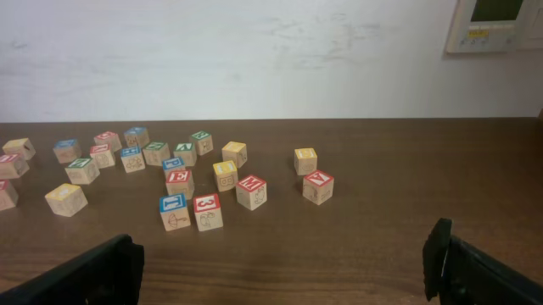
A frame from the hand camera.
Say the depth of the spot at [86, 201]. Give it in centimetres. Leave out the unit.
38.3
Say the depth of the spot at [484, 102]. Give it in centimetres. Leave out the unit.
59.8
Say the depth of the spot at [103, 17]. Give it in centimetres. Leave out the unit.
53.2
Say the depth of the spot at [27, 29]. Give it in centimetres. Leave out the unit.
54.8
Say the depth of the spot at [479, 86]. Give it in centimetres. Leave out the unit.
58.1
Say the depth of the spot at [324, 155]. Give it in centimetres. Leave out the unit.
48.3
